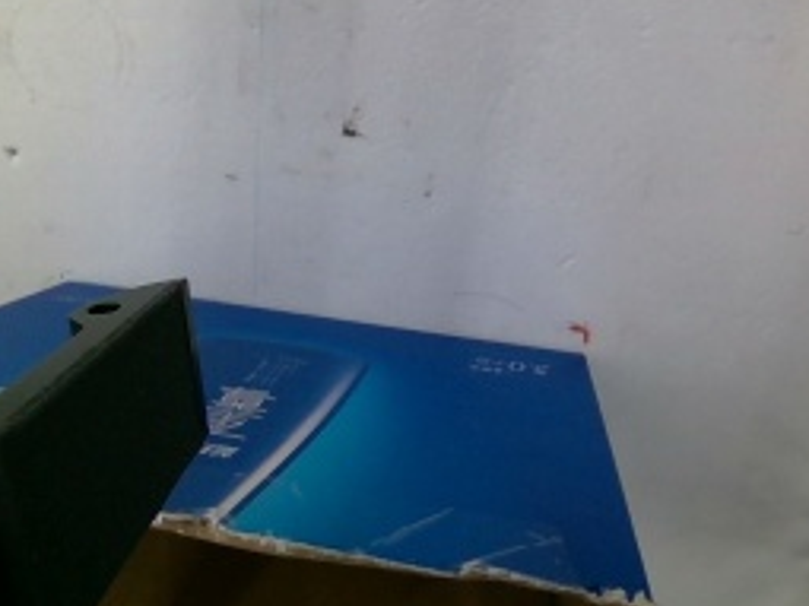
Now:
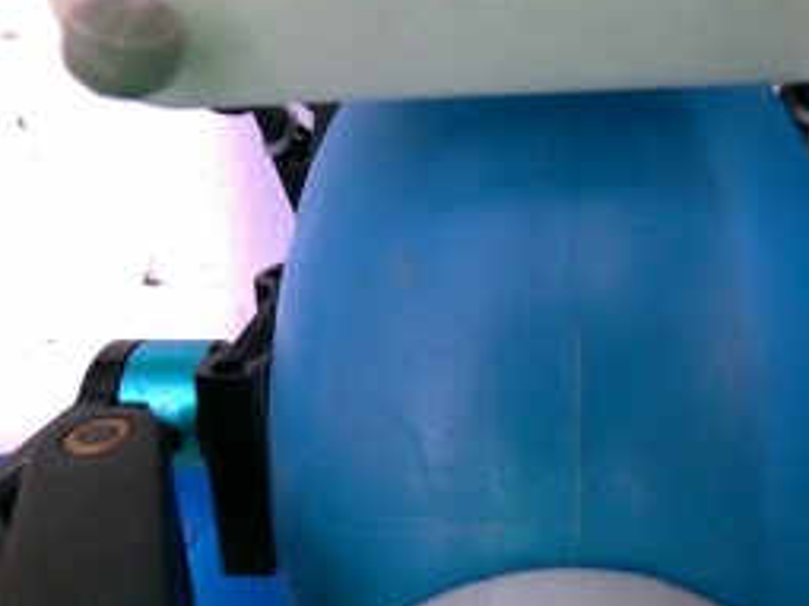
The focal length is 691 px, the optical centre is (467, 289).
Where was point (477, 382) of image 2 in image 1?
out of view
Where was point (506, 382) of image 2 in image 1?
out of view
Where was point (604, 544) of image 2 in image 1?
out of view
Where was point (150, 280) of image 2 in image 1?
[349, 131]
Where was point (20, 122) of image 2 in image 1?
out of view
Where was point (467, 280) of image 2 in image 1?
out of view
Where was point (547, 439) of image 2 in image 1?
out of view
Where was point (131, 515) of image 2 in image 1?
on the gripper
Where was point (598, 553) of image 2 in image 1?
out of view
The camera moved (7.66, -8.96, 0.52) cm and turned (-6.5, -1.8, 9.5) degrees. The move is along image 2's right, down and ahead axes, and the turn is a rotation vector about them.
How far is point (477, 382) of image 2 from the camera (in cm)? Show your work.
Same point in image 1: out of view, so can't triangulate
Depth by eye ≈ 6.1 cm
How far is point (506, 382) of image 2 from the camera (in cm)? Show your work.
Same point in image 1: out of view, so can't triangulate
Depth by eye ≈ 6.1 cm
